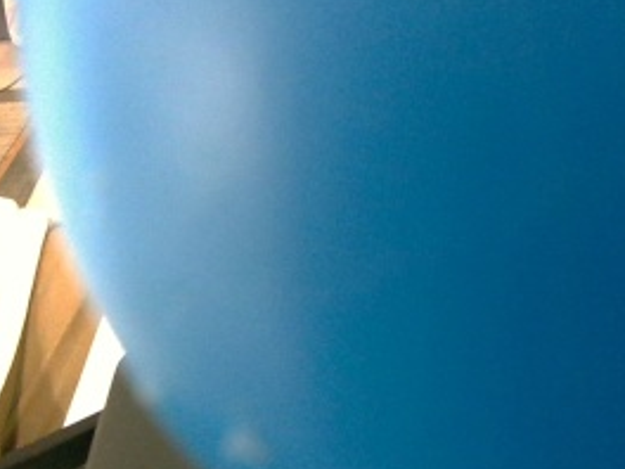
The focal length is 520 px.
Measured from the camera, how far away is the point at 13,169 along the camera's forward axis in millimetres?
1378

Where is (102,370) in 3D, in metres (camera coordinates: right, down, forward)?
(-0.089, 0.059, 0.234)

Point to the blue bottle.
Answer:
(495, 223)

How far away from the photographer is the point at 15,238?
1.265 ft

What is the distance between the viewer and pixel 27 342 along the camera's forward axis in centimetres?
35.7

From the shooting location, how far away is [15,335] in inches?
13.43

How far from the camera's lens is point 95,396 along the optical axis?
0.740 feet

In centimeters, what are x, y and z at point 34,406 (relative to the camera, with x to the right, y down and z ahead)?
(-17.6, 11.0, 35.4)

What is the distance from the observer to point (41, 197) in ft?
4.279

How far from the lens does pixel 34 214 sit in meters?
0.418

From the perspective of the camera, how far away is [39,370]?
1.170 ft
